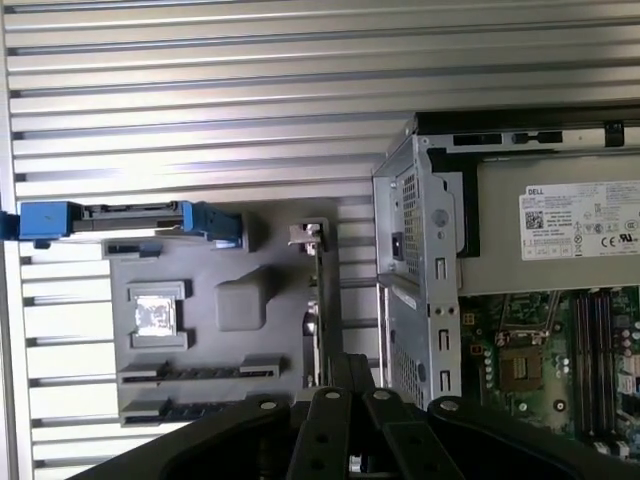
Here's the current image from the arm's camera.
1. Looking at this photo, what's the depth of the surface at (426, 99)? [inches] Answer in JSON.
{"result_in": 14.8}
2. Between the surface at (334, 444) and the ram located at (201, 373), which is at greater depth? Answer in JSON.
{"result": "ram located at (201, 373)"}
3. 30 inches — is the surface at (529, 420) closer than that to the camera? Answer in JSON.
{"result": true}
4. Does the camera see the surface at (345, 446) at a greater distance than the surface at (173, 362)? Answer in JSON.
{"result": false}
